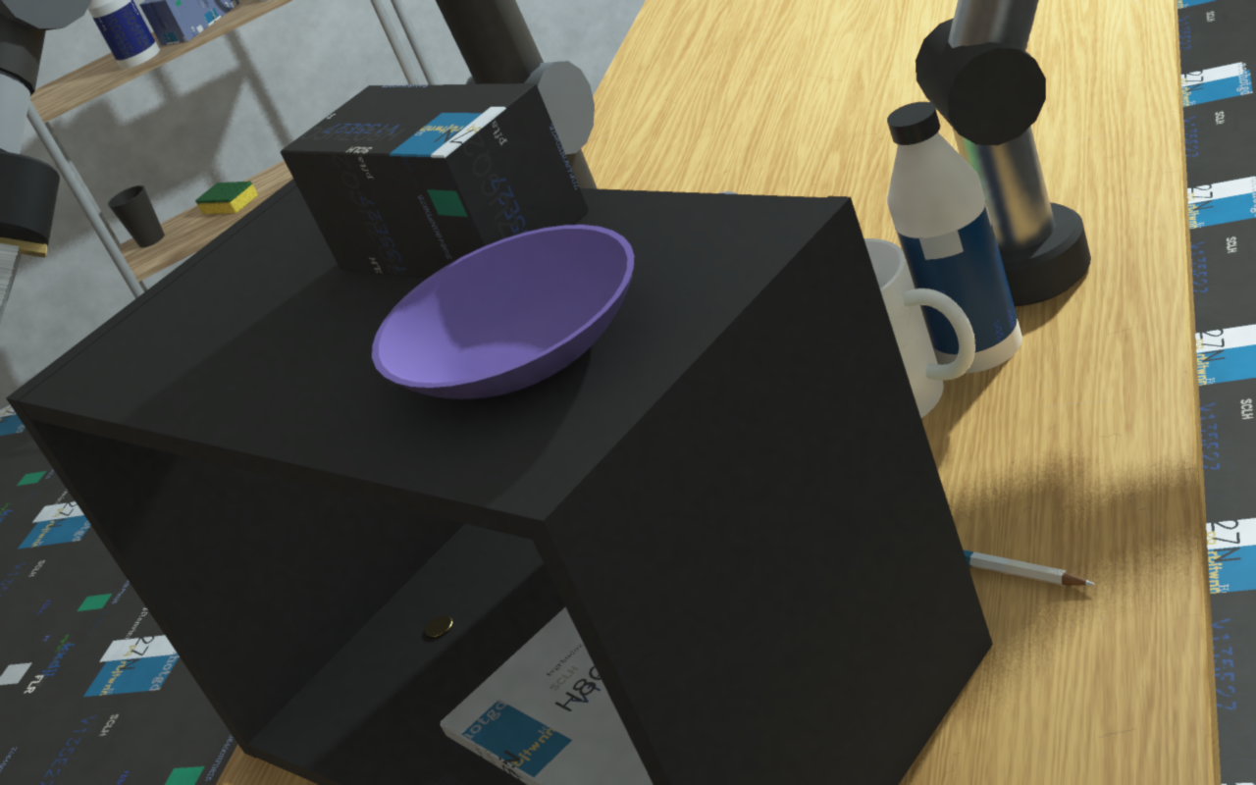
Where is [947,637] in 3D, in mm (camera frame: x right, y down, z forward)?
(160, 123, 827)

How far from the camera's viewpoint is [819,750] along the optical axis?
0.753 m

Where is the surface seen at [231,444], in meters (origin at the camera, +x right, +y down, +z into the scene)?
(-0.178, 0.023, 0.738)

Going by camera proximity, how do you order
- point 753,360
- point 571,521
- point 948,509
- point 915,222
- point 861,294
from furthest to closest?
point 915,222, point 948,509, point 861,294, point 753,360, point 571,521

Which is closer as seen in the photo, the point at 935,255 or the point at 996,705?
the point at 996,705

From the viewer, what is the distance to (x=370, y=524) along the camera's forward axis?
1.048m

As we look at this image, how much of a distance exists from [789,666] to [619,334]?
0.167m

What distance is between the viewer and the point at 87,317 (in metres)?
3.224

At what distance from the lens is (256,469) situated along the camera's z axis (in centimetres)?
73.1

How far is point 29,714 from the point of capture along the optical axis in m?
2.313

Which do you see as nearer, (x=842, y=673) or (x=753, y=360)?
(x=753, y=360)

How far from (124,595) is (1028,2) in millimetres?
1866

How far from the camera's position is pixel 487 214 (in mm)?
758

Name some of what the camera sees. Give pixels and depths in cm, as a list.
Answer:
- box [433,174]: 74.9 cm
- bowl [506,313]: 73.9 cm

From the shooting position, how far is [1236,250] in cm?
220.9

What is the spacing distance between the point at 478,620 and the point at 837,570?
0.332 metres

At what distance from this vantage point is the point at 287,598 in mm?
1005

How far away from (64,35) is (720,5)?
5.535ft
